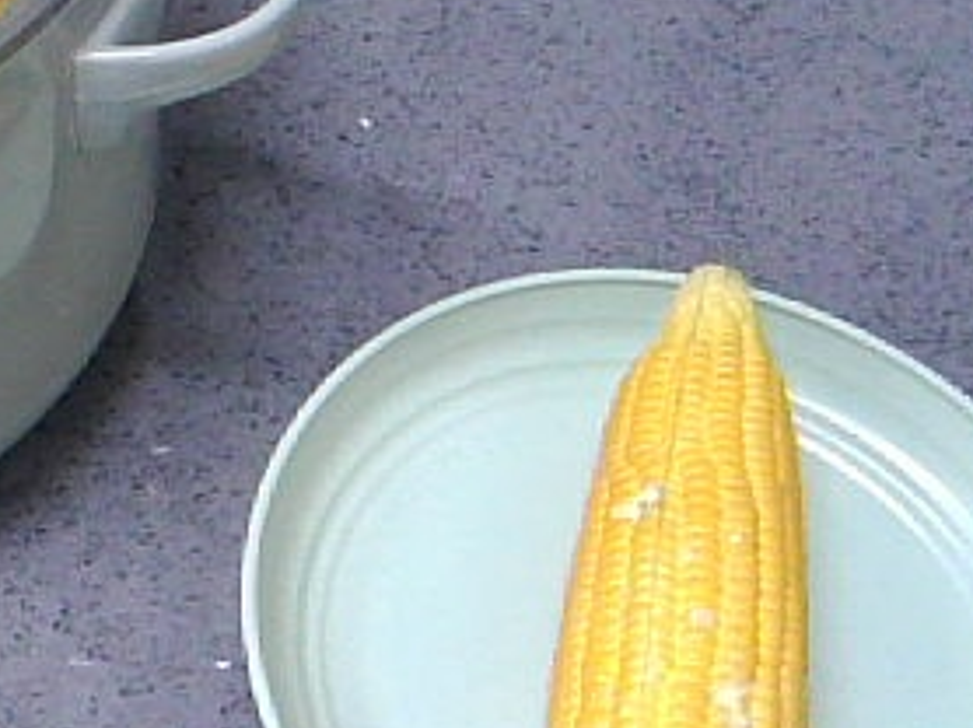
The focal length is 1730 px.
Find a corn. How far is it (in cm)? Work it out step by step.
Position in the image: (680, 666)
Edges: (565, 627), (805, 657)
Span in the image = √((805 − 565)² + (657 − 627)²) = 242 px
Physical span ≈ 4.8 cm
Distance from the camera = focal length × physical span ÷ span in the image = 1730 × 4.8 ÷ 242 = 34.3 cm
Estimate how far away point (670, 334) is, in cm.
40.8
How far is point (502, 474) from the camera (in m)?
0.416
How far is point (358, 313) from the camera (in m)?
0.456
